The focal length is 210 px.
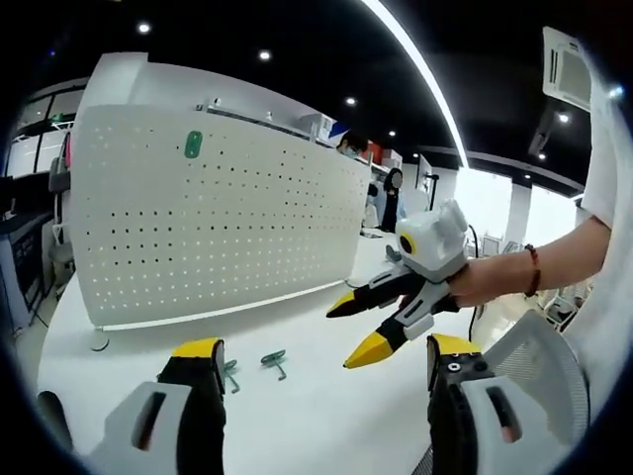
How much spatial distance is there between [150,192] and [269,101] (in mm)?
3091

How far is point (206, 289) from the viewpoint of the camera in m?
0.341

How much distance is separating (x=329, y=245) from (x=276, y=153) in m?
0.283

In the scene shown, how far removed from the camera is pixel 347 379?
271 mm

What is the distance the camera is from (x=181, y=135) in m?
0.237

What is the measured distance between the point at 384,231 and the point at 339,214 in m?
1.730

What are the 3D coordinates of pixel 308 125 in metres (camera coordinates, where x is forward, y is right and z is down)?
(2.780, -0.206, -1.754)

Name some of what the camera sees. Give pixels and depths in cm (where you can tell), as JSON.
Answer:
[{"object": "white table", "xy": [307, 426]}, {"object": "white pegboard plate", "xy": [218, 218], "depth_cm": 32.7}]

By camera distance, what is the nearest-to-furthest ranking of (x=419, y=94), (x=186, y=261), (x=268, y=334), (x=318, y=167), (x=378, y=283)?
(x=378, y=283) < (x=186, y=261) < (x=268, y=334) < (x=318, y=167) < (x=419, y=94)

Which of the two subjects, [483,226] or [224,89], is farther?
[483,226]

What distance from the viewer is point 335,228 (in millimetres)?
559

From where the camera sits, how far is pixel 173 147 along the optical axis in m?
0.235

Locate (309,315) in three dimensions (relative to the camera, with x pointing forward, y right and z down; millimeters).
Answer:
(442, -28, 160)

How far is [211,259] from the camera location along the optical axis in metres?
0.337

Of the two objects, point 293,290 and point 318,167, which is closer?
point 318,167

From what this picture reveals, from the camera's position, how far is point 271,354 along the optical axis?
0.905ft

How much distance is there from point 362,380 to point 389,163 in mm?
5205

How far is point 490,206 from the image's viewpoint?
4.169 meters
